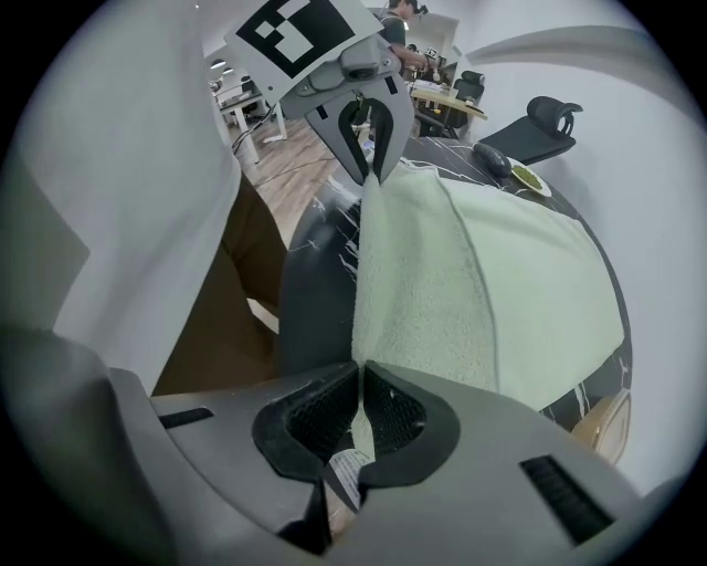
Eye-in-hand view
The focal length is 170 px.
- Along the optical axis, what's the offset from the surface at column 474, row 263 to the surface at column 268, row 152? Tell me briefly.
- Depth difference is 140.7 cm.
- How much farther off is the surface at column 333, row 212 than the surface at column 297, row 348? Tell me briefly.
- By about 6.2 cm.
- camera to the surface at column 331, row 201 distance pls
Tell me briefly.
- 19.1 cm or so.
